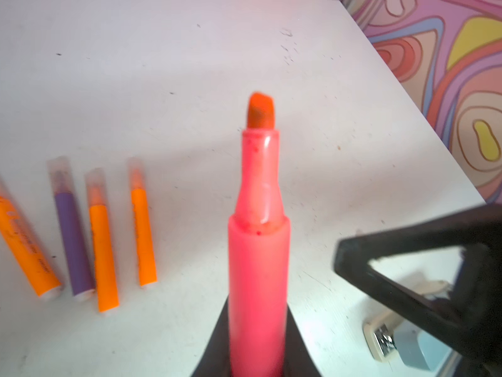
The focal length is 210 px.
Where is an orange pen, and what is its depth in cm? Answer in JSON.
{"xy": [95, 177], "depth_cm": 23.3}
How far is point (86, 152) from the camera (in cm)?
24.0
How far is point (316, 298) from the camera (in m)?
0.265
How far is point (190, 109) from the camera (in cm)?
30.5
